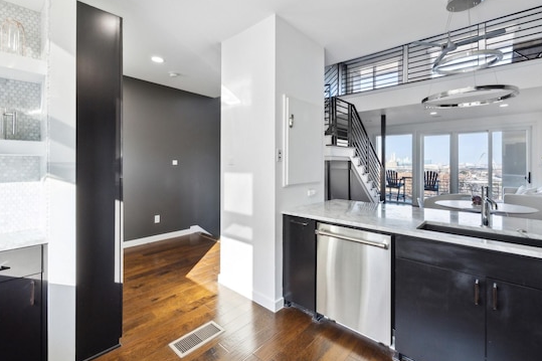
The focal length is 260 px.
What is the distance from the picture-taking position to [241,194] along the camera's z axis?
2904 millimetres

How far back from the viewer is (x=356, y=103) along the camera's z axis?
560 cm

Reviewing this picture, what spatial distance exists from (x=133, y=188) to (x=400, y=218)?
158 inches

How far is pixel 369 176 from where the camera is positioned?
6002 millimetres

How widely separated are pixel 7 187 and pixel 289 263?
2.23 meters

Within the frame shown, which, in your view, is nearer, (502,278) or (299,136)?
(502,278)

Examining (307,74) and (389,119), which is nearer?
(307,74)

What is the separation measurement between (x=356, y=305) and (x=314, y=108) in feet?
6.65

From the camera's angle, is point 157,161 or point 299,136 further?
point 157,161

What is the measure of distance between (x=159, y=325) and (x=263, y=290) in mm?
993

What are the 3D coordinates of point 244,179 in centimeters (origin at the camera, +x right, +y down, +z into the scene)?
(-29, -2, 286)

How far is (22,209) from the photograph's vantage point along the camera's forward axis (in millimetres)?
1631

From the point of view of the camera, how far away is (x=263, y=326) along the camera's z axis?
7.76ft

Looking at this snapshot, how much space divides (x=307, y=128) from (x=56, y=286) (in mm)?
2486

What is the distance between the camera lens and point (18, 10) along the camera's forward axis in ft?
5.26

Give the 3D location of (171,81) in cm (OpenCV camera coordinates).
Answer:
(-175, -173, 445)

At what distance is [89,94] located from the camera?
1.79 meters

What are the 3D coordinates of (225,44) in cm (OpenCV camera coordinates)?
(-53, -159, 297)

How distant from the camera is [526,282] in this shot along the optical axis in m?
1.51

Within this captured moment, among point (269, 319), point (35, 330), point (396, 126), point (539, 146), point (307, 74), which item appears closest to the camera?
point (35, 330)

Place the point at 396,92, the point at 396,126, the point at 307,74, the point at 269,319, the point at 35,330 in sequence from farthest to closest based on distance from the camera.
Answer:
1. the point at 396,126
2. the point at 396,92
3. the point at 307,74
4. the point at 269,319
5. the point at 35,330

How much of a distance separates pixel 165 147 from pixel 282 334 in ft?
12.2

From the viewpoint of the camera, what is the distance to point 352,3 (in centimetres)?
235
